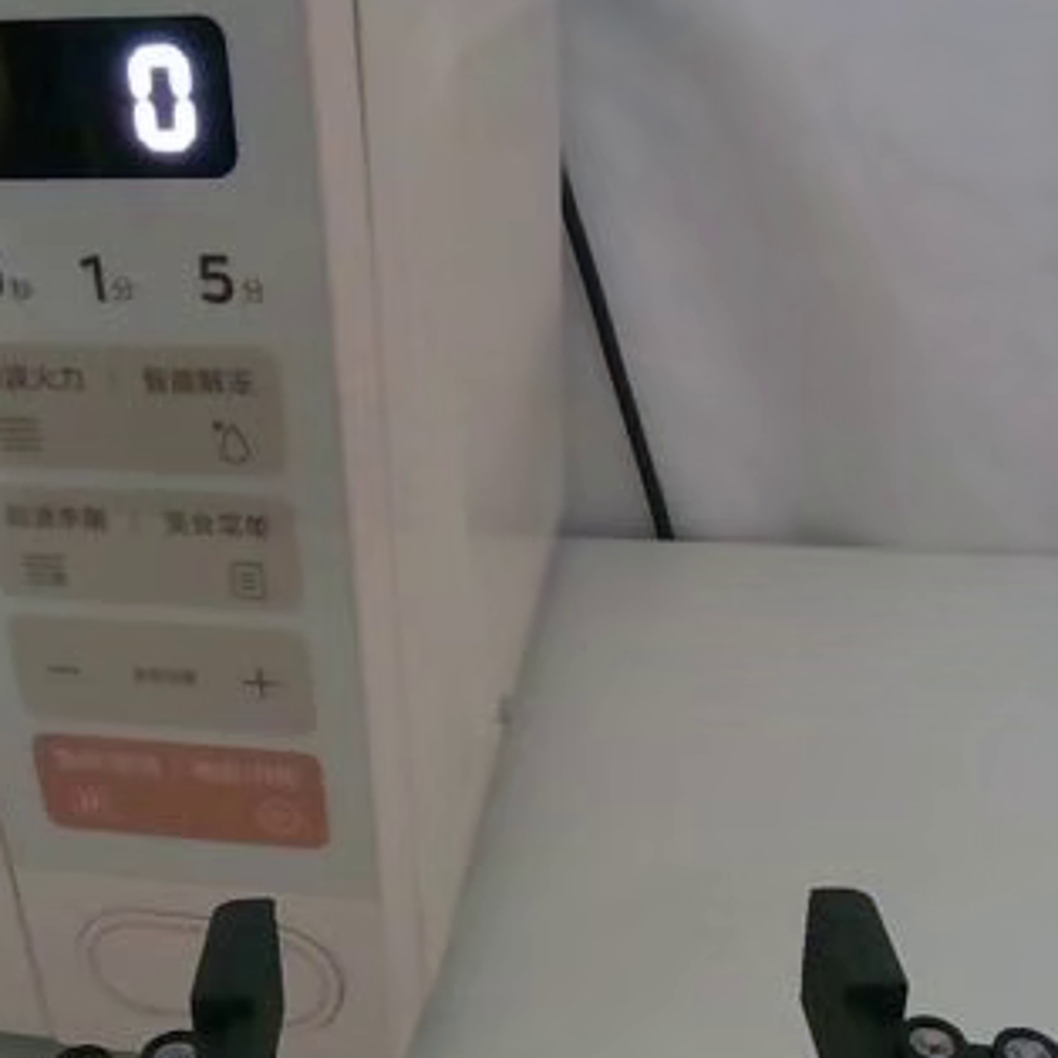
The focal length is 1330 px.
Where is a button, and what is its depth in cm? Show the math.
Position in the image: (197, 675)
Edge pixels: (19, 667), (308, 684)
Span in the image = sqrt((308 - 19)^2 + (684 - 667)^2) = 289 px
Actual span ≈ 5.6 cm
Depth = focal length * actual span / span in the image = 1330 * 5.6 / 289 = 25.8 cm
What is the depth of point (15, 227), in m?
0.213
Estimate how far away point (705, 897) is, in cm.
35.5
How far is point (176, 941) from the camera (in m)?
0.274
